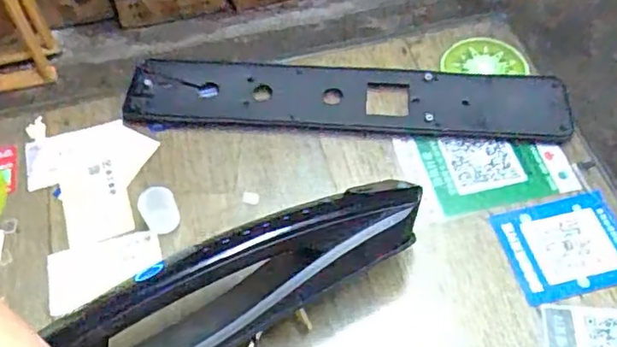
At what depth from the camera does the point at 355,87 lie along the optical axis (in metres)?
0.589

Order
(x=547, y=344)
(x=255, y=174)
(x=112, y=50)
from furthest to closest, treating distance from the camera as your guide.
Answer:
(x=112, y=50) > (x=255, y=174) > (x=547, y=344)

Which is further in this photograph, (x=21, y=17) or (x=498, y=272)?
(x=21, y=17)

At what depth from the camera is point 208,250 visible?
1.336 ft

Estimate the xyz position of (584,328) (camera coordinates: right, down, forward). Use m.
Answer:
(0.212, 0.119, 0.457)

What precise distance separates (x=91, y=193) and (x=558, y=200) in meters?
0.415

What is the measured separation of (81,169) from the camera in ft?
1.770

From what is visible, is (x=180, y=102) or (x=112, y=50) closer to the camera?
(x=180, y=102)

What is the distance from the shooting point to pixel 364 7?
2624 mm

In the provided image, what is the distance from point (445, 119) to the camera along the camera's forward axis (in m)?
0.571

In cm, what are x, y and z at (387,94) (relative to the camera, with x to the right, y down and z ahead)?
(7.7, -7.7, 58.3)

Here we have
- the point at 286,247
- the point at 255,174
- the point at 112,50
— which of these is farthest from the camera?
the point at 112,50

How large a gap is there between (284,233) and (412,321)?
0.126 m

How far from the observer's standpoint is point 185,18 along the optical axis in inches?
83.55

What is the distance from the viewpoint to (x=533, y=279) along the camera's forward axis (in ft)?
1.581

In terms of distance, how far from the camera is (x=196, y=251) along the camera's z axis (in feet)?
1.352

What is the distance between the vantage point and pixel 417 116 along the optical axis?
56.8 centimetres

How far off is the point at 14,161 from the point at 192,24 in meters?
1.702

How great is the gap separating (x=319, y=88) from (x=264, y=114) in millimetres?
61

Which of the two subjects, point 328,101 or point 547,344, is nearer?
point 547,344

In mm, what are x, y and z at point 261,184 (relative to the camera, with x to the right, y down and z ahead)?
(-42, 10, 532)

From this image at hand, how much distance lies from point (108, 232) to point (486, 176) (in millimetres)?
337

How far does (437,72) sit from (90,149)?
350mm
